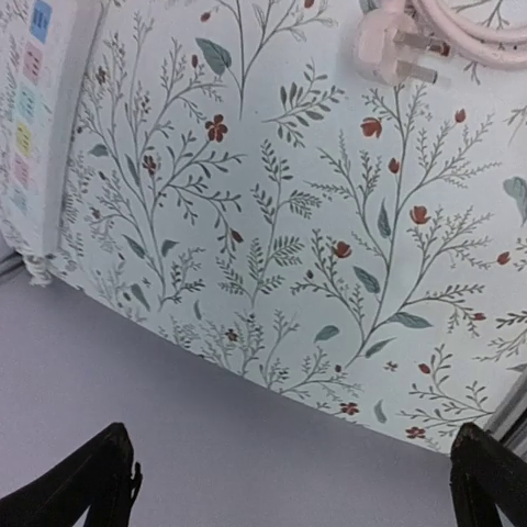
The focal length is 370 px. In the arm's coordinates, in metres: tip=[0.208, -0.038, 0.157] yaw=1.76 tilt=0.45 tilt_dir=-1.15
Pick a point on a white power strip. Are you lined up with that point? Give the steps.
White power strip: at (56, 48)
Where the gripper would land: (405, 225)
Offset right in the image ≈ -0.266 m
Offset up in the image ≈ 0.120 m
Image right, in the arm's axes = (cos(yaw), sin(yaw)) = (cos(1.76), sin(1.76)) = (-0.188, 0.982)
Image up, in the arm's axes = (-sin(yaw), cos(yaw)) = (-0.982, -0.188)
Move = offset right * image right + offset up * image up = -0.266 * (-0.188, 0.982) + 0.120 * (-0.982, -0.188) = (-0.068, -0.284) m
Target = tip + move = (0.208, -0.038) + (-0.068, -0.284) = (0.140, -0.322) m
Length of the move = sqrt((-0.068)^2 + (-0.284)^2) = 0.292 m
Lined up (within 0.02 m)? 0.292 >= 0.02, so no
